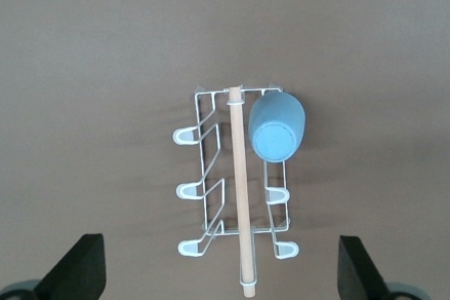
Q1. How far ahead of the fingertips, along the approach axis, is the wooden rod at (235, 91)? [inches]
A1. 11.2 inches

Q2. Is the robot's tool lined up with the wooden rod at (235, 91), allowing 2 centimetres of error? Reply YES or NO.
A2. NO

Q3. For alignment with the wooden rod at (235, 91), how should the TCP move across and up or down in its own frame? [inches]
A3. left 0.1 inches, up 2.2 inches

